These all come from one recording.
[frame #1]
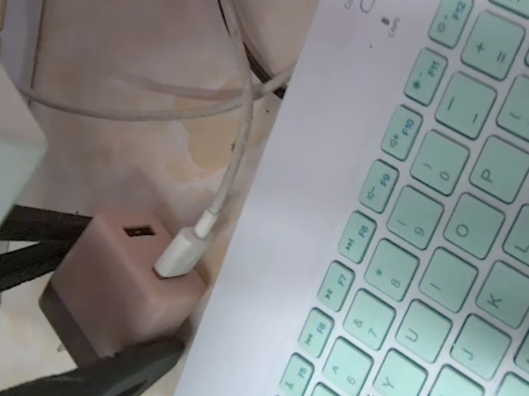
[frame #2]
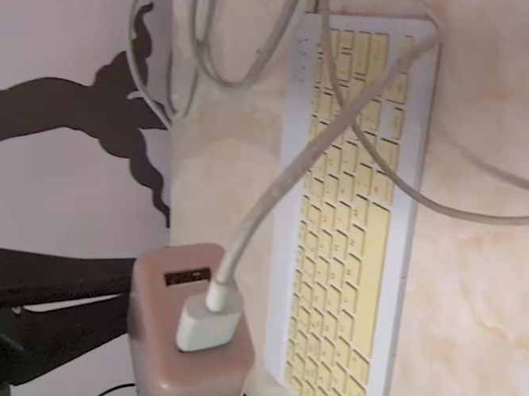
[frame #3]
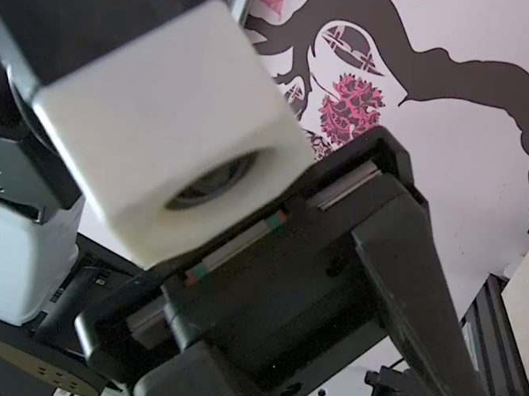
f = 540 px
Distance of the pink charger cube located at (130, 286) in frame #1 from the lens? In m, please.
0.20

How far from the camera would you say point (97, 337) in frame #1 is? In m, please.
0.21

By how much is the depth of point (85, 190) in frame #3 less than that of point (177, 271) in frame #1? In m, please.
0.12

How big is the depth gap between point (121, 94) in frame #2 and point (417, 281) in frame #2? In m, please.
0.45

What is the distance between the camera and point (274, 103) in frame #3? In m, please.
0.08

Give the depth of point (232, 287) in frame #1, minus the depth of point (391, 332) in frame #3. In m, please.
0.03

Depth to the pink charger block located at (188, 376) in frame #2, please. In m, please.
0.15

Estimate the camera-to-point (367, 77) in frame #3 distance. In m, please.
0.66

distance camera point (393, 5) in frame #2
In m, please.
0.28

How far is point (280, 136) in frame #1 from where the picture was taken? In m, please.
0.19

